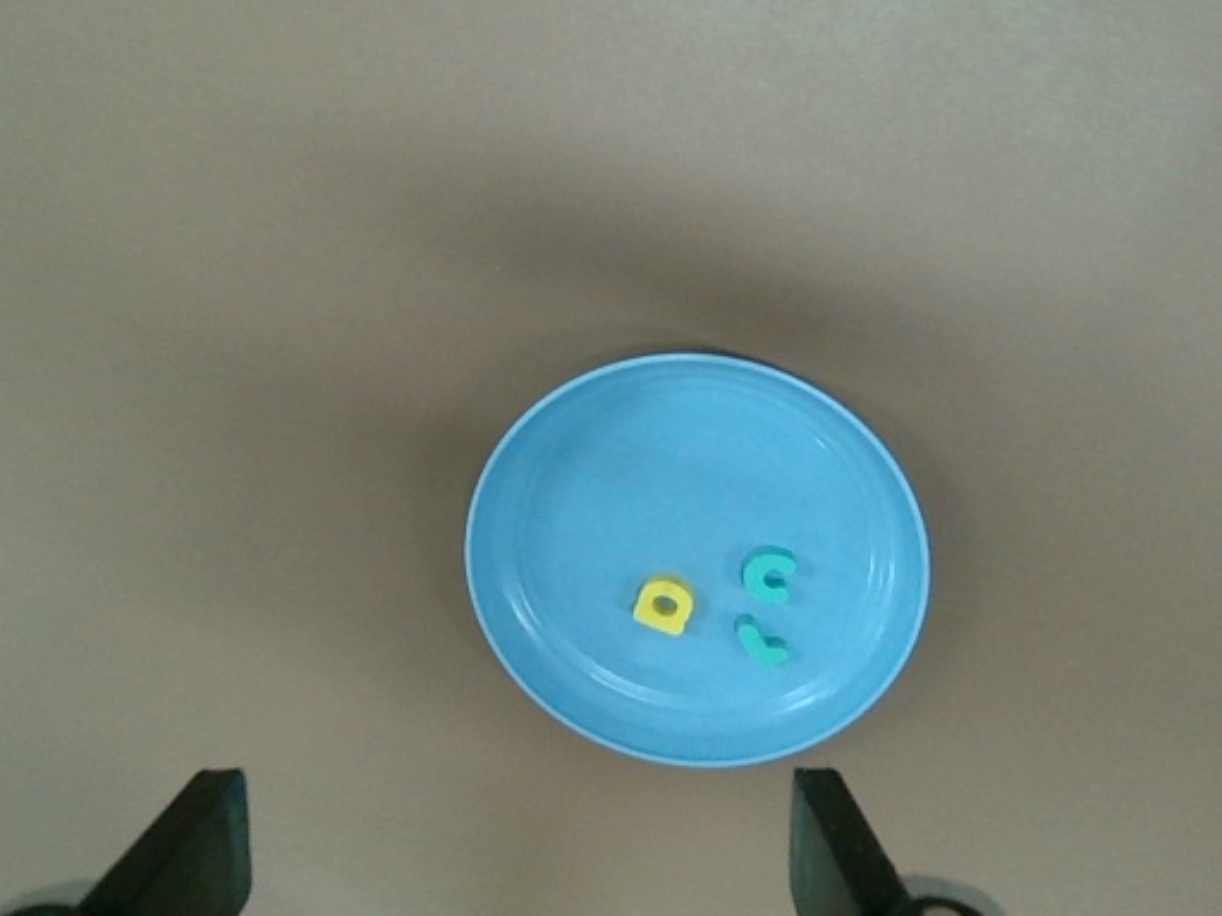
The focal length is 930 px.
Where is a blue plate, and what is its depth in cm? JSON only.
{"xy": [687, 462], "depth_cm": 40.0}
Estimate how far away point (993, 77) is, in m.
0.331
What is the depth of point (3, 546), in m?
0.490
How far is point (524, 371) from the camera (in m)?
0.403
